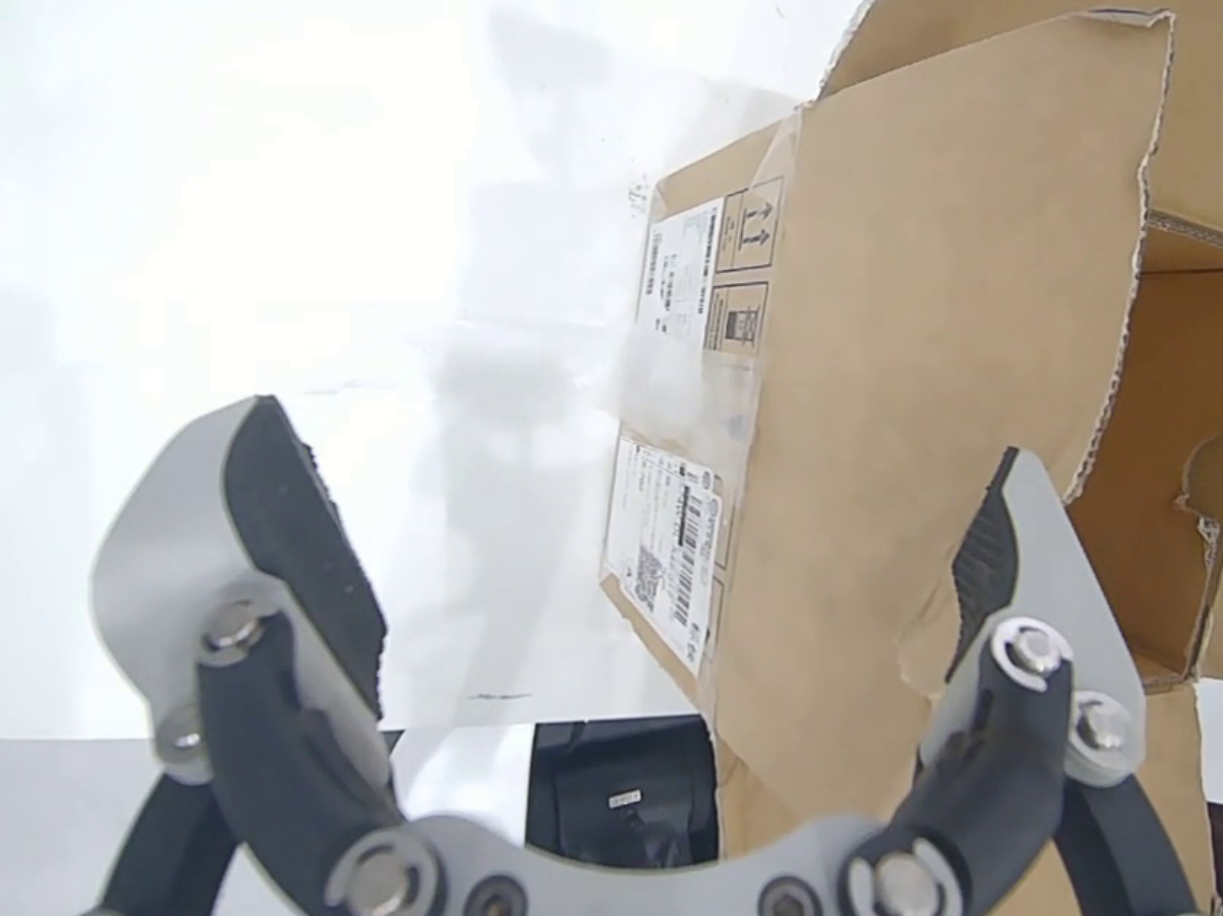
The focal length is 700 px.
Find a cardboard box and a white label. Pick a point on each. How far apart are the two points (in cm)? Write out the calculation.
Cardboard box: at (1040, 221), depth ~ 15.0 cm
White label: at (679, 269), depth ~ 33.2 cm
Gap across the image ~ 7.8 cm
Depth gap = 33.2 - 15.0 = 18.2 cm
Straight-line distance = sqrt(gap across the image**2 + depth gap**2) = sqrt(7.8**2 + 18.2**2) = 19.8 cm
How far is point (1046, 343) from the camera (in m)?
0.147
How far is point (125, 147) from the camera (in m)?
0.303
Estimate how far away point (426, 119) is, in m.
0.345
